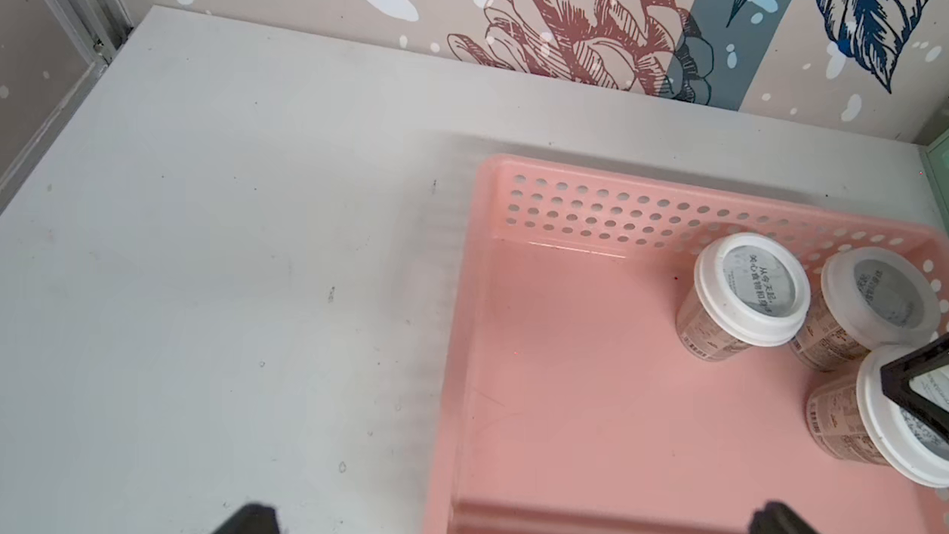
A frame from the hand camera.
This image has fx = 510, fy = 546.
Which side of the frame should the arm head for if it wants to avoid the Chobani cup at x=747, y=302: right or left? left
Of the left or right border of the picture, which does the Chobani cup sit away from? left
